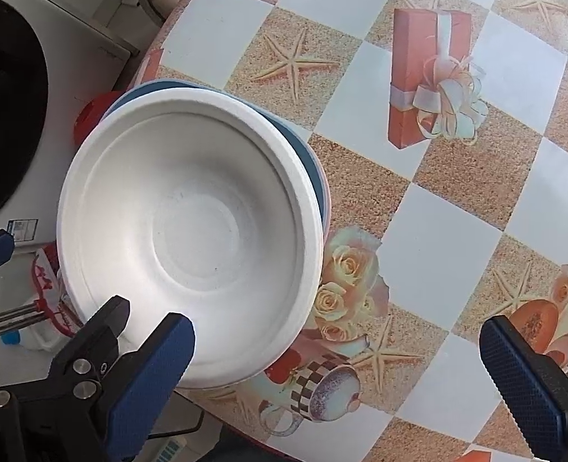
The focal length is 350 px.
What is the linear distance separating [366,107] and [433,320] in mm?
152

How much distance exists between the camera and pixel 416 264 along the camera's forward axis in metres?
0.213

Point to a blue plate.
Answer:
(305, 154)

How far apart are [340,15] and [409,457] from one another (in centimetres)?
34.3

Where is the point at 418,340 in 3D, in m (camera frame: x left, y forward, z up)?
(-0.090, 0.216, -0.076)

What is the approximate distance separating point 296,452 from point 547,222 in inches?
10.24

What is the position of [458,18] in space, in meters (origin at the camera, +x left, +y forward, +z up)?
(-0.125, 0.200, 0.160)

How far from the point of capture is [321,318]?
0.229 metres

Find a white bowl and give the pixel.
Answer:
(191, 226)

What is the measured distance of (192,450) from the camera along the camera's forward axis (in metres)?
0.888

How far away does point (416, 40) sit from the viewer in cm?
20.6

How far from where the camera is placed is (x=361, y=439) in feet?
0.749

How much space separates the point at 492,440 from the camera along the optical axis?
20.6 centimetres

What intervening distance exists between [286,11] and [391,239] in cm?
18.0

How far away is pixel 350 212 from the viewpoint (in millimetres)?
222

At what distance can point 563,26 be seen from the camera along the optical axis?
17.8cm

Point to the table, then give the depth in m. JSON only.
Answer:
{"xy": [444, 260], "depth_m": 0.210}
